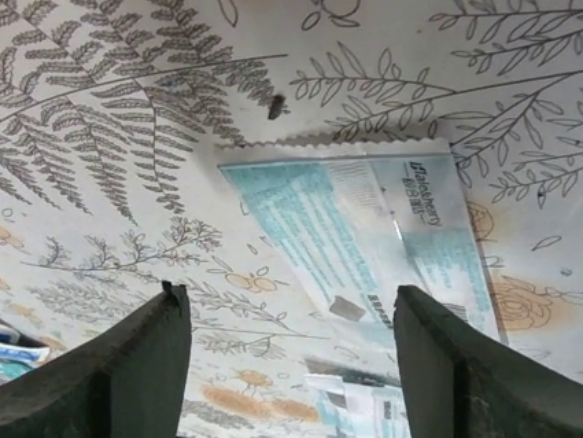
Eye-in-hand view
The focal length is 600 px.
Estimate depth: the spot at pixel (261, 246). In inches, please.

7.2 in

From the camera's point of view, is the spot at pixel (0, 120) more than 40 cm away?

Nope

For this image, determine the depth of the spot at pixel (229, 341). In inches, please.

10.2 in

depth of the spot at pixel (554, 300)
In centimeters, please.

15.9 cm

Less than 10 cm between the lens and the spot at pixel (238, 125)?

Nope

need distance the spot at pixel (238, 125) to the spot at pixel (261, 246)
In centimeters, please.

5.2 cm

